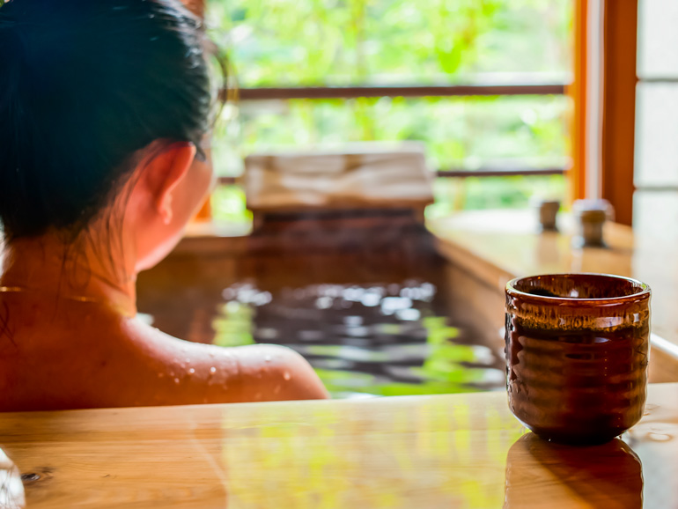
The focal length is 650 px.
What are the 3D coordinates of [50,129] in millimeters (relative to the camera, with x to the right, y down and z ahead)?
(-340, -147, 762)

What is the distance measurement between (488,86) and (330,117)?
13.4ft

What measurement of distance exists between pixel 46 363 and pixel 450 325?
1.43m

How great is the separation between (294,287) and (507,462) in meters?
1.93

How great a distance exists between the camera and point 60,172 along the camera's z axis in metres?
0.77

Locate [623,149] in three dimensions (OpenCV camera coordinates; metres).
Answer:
(1.64, -0.60, 3.71)

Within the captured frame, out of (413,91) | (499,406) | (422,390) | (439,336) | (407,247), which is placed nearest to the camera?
(499,406)

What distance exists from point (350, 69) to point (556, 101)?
7.60ft

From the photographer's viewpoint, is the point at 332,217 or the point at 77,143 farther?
the point at 332,217

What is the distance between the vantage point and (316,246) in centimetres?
255

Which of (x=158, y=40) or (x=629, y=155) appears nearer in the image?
(x=158, y=40)

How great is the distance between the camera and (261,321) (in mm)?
2062

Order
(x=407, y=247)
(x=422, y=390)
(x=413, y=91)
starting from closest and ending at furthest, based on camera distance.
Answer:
1. (x=422, y=390)
2. (x=407, y=247)
3. (x=413, y=91)

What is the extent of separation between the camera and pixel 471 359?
5.60 feet

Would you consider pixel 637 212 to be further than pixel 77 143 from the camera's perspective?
Yes

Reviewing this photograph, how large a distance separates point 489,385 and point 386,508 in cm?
112

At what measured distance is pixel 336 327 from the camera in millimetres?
1966

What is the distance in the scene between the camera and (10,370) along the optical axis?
754mm

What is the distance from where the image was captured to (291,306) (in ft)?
7.29

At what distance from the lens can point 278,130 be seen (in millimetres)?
7340

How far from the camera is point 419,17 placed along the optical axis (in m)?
6.88

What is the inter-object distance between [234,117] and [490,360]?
95 centimetres

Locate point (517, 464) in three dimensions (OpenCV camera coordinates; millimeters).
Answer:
(150, 177, 543)
